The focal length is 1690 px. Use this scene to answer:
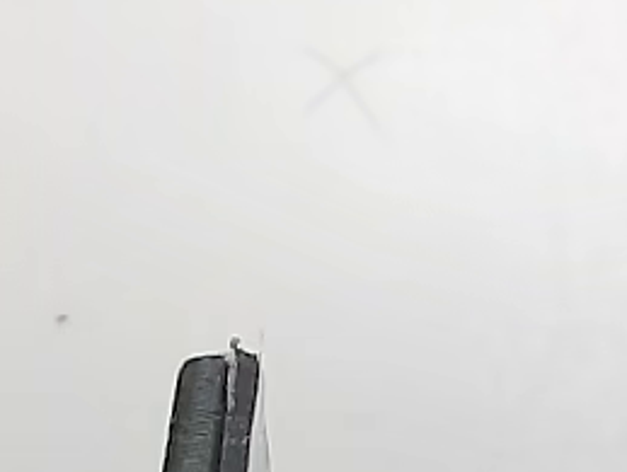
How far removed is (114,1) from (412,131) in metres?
0.048

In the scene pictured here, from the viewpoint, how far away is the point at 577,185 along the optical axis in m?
0.236

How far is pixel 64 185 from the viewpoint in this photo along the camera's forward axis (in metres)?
0.233

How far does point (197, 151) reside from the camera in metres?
0.236

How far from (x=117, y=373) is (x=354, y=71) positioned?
56 mm

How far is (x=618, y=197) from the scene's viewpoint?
0.773 feet

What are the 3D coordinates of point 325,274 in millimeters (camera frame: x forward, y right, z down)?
(230, 2, 5)

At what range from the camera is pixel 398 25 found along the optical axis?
243 millimetres

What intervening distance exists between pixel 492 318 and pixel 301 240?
28 millimetres

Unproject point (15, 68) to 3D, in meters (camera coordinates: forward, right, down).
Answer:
(0.239, -0.044, -0.024)

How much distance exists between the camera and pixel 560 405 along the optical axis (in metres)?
0.225

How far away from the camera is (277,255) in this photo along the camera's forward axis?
0.758 feet

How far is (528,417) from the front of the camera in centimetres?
22.5

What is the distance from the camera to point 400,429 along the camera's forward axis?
0.733 ft

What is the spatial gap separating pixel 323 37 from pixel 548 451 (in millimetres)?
68

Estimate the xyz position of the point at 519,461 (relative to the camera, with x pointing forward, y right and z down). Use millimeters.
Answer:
(222, 27, 31)

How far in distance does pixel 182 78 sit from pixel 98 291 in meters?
0.034

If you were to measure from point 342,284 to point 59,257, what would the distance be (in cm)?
3.9
